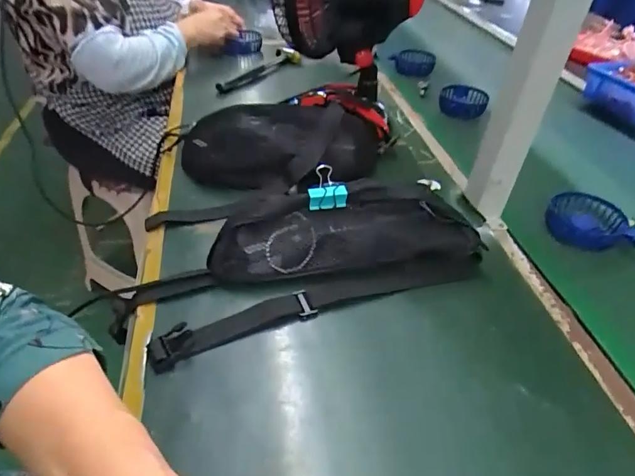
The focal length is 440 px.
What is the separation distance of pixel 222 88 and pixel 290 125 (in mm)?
294

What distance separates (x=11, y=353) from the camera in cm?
28.4

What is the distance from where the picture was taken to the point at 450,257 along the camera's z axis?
0.480 m

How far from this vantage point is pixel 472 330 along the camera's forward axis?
425 mm

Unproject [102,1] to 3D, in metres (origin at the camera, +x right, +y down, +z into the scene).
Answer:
(-0.375, -0.412, 0.759)

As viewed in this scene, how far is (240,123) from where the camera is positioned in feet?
2.044

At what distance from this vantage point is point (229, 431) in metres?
0.349

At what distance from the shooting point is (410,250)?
0.481m

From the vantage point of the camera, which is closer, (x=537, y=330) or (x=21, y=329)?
(x=21, y=329)

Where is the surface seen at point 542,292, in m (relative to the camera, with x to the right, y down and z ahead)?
(0.242, 0.058, 0.479)

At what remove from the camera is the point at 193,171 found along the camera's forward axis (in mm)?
627

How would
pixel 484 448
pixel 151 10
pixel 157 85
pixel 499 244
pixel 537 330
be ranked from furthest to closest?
pixel 157 85 → pixel 151 10 → pixel 499 244 → pixel 537 330 → pixel 484 448

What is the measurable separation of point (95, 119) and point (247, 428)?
802 millimetres

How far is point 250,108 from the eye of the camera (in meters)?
0.610

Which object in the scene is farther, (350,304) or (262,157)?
(262,157)

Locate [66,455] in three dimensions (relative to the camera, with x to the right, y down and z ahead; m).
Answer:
(-0.139, 0.120, 0.240)

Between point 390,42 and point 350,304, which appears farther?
point 390,42

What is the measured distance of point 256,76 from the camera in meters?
0.893

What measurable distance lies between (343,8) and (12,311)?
46.4 cm

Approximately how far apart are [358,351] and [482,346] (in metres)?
0.116

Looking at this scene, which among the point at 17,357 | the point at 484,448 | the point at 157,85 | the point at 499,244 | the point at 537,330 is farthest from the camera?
the point at 157,85

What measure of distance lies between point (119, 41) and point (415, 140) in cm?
56.9

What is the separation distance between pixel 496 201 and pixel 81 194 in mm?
1022
